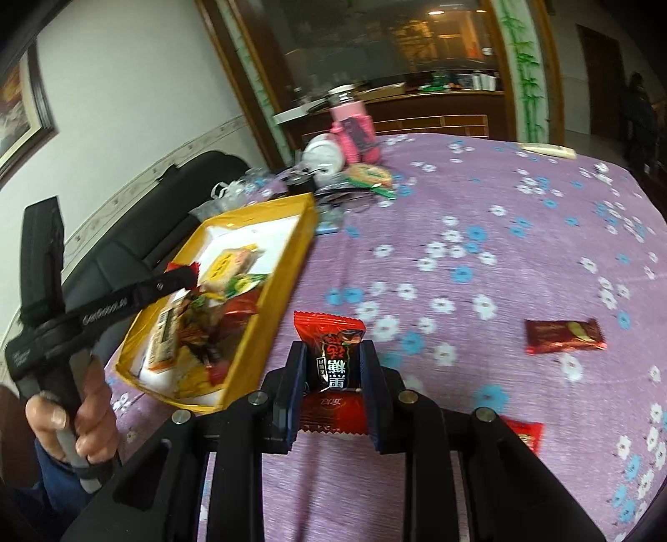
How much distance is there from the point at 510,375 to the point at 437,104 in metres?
1.143

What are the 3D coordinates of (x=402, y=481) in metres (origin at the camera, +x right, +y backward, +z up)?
(0.046, -0.127, -0.133)

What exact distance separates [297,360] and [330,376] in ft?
0.063

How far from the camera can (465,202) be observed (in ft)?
1.053

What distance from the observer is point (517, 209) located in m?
0.280

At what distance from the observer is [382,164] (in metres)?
0.498

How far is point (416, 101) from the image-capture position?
0.882 meters

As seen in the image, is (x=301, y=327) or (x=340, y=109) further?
(x=340, y=109)

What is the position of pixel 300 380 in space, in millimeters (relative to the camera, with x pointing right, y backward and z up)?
(-12, -92, -38)

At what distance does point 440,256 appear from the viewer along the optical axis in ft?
0.869

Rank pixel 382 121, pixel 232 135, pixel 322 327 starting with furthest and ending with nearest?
pixel 232 135, pixel 382 121, pixel 322 327

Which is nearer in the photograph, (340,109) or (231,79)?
(340,109)

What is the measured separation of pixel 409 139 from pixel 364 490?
67.1cm

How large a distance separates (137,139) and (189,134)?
367 mm

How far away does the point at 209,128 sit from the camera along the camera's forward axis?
136.7 cm

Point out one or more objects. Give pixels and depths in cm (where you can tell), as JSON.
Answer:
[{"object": "tabletop", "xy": [478, 200], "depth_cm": 31.7}, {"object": "brown packet", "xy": [565, 334]}, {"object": "red sweet", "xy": [331, 353], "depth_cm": 11.3}]

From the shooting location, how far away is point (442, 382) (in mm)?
173

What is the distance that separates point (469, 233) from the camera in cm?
27.7
